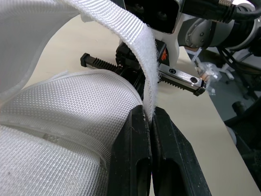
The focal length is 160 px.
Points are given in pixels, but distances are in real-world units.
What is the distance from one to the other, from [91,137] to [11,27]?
0.07 metres

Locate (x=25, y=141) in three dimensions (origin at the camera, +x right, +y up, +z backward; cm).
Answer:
(-4.9, -2.0, -7.4)

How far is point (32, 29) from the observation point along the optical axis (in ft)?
0.28

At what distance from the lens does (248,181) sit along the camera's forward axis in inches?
6.57

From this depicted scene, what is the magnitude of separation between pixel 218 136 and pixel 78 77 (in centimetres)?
18.1

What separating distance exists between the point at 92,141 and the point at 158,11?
0.10m

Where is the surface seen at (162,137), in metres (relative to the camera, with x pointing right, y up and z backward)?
(0.013, -0.015, -0.065)

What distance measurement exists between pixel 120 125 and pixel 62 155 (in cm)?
3.3

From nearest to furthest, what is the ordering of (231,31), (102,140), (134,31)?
1. (134,31)
2. (102,140)
3. (231,31)

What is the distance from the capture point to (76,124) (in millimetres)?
91

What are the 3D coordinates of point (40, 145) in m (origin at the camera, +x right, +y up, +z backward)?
(-0.043, -0.022, -0.075)

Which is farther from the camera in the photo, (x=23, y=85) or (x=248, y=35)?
(x=248, y=35)

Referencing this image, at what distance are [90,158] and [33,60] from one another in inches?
3.18

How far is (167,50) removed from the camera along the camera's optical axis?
15.9 centimetres

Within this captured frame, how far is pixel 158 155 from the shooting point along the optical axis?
62mm

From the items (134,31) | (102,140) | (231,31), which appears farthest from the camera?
(231,31)

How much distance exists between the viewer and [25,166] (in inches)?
2.51

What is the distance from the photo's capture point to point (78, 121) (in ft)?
0.30

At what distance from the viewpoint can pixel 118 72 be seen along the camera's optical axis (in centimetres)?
15.2

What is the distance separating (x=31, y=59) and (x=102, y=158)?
0.08 metres

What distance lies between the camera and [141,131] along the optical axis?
6.7 centimetres

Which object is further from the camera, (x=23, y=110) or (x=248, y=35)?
(x=248, y=35)

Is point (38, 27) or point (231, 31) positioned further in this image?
point (231, 31)
